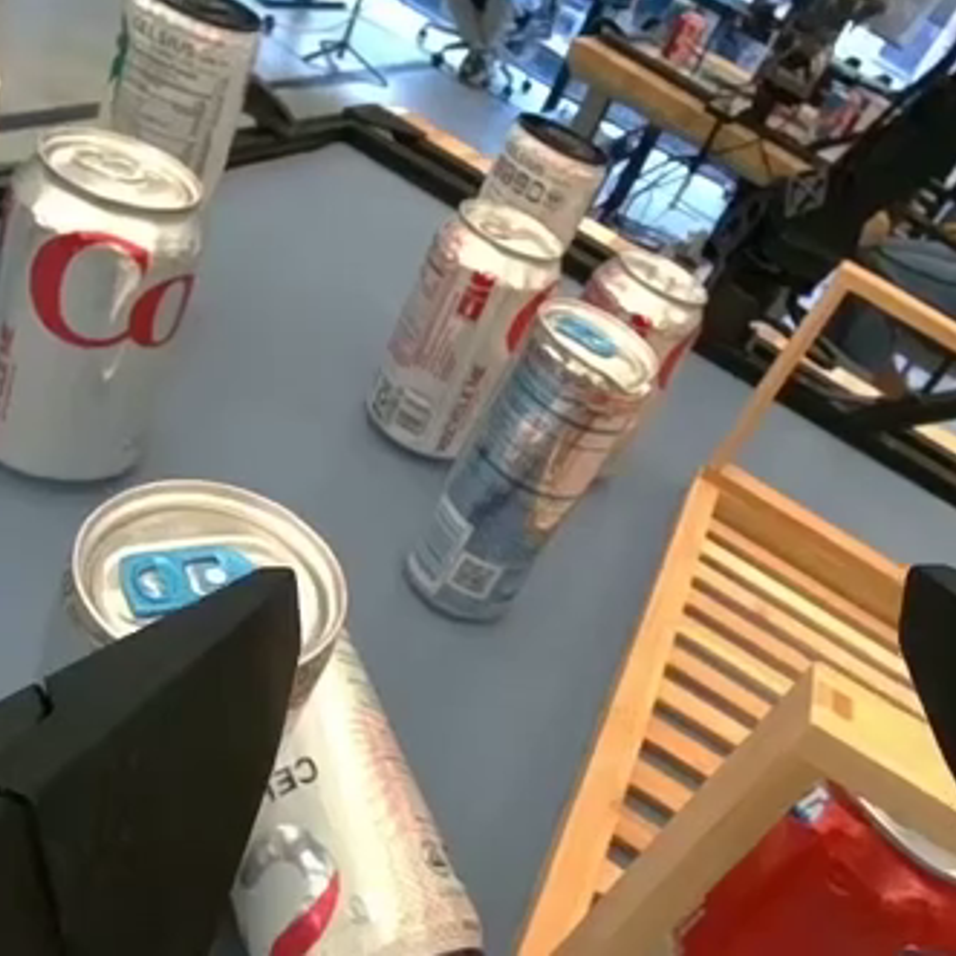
If the two vertical halves of the frame changed places, would the red can at (841, 888) be found to the right of the centre line? -> no
To avoid crossing, the arm entering from the image's right edge should take which object, the blue-topped can at (180, 535) or the red can at (841, 888)? -> the red can
Suppose the picture is reflected across a vertical line. Would the slim blue-and-silver can at (558, 417) then sit to the left or right of the blue-topped can at (180, 535)? -> left
